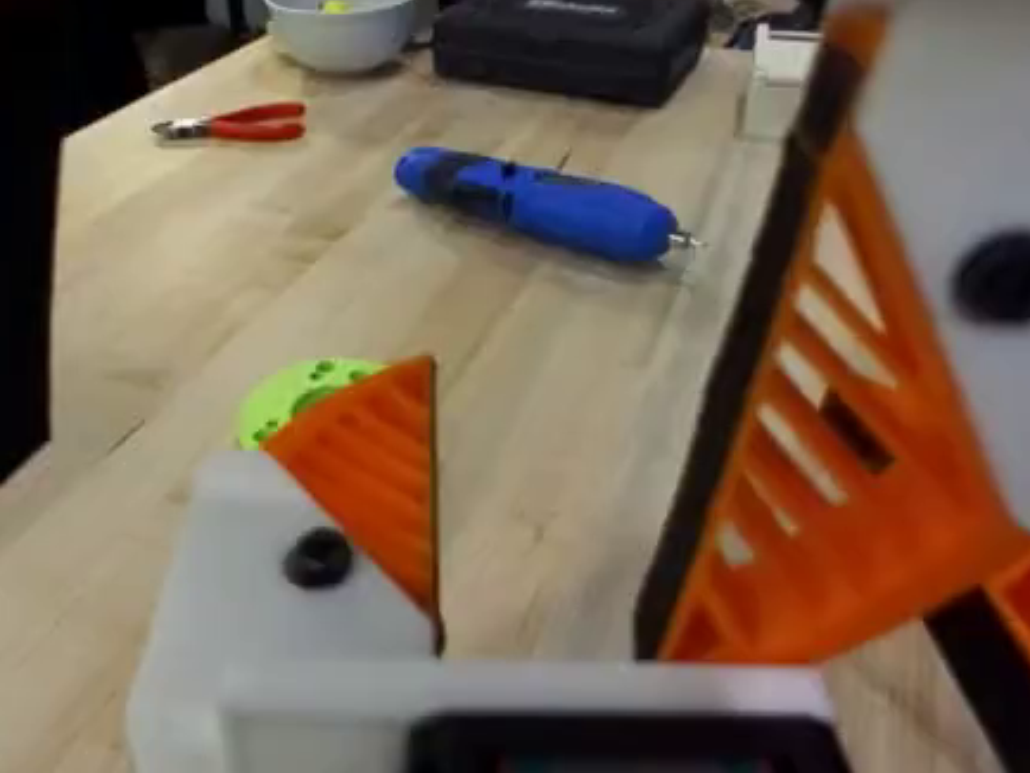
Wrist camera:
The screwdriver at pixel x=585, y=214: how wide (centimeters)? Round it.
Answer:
4
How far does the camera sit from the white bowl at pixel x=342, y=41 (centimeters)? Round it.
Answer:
82
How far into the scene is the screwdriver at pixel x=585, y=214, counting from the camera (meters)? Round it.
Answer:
0.54
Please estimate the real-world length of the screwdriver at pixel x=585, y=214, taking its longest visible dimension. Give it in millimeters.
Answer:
216
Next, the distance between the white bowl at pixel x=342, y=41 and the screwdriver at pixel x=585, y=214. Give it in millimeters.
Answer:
391
